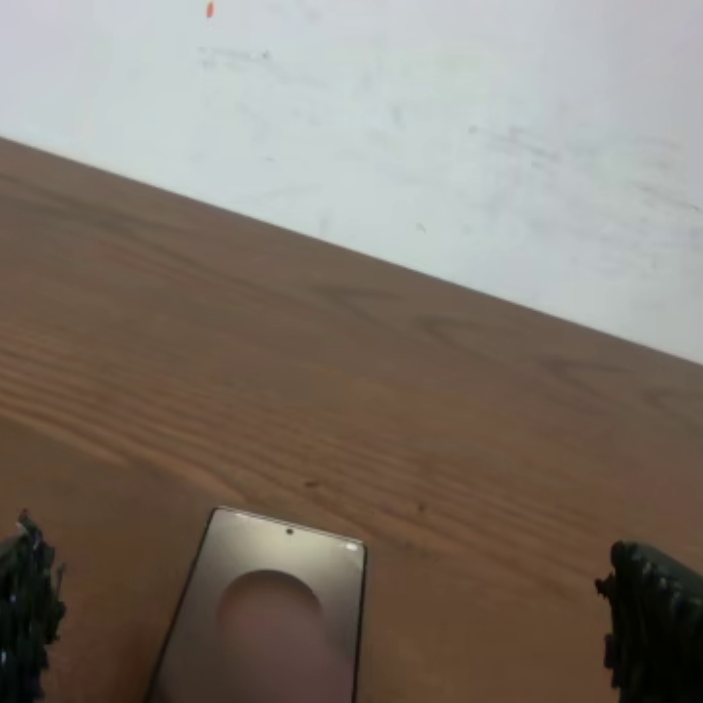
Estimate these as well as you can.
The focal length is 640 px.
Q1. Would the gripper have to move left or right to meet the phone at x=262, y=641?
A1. Left.

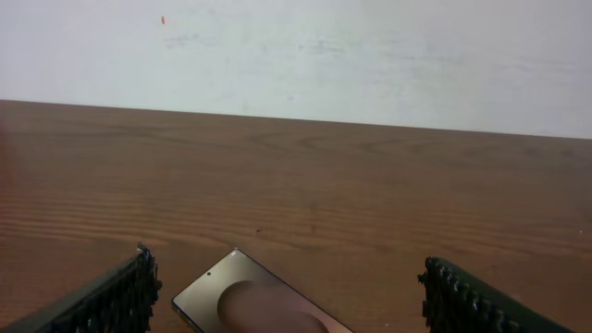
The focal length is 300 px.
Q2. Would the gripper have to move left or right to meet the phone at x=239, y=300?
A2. Left.

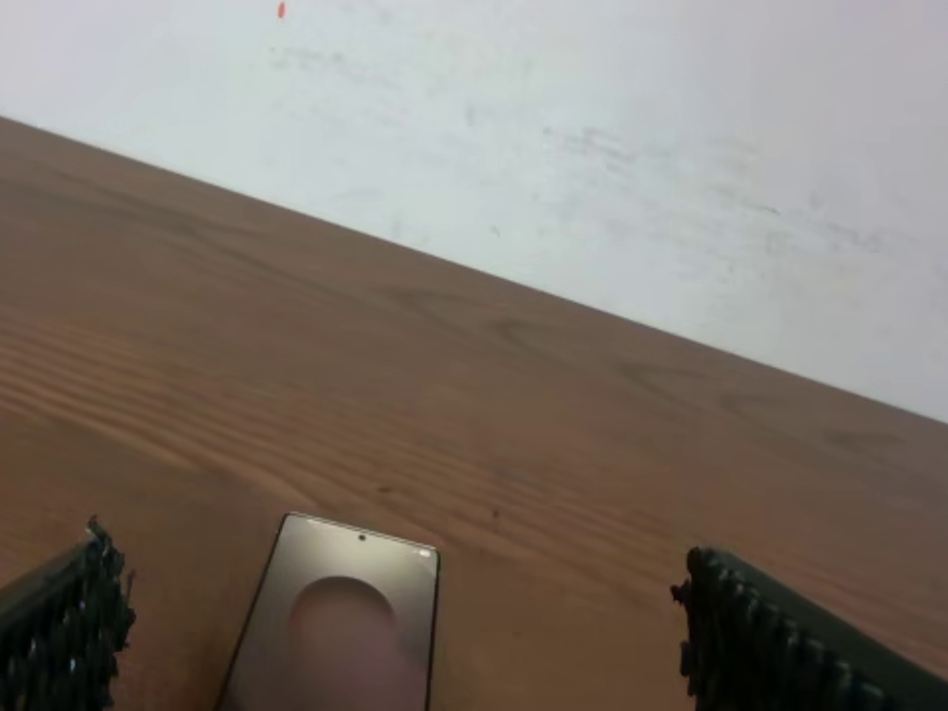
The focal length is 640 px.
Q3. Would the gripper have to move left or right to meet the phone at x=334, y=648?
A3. Left.

